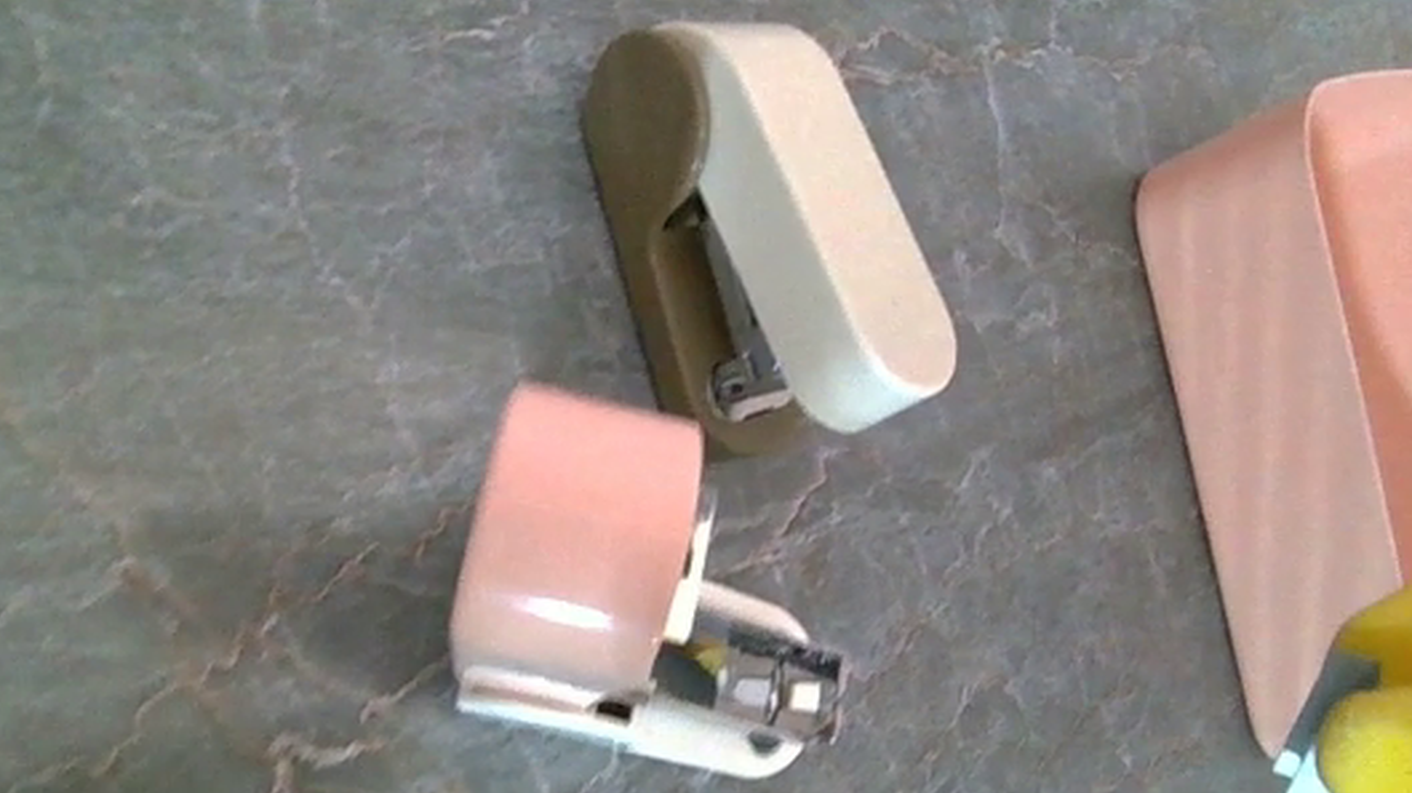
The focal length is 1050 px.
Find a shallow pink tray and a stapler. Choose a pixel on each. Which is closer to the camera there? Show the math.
Shallow pink tray: pixel (1317, 241), depth ≈ 23.4 cm
Stapler: pixel (791, 308), depth ≈ 14.5 cm
Compare the depths: 14.5 < 23.4
Closer: stapler
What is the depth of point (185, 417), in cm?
12.5
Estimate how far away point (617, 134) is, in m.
0.159
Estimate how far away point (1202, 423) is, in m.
0.270
